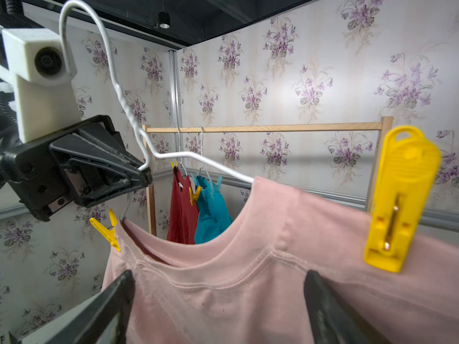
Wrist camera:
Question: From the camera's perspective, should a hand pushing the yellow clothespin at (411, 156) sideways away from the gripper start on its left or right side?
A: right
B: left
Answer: B

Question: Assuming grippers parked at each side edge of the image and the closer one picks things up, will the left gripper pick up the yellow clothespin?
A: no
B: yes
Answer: A

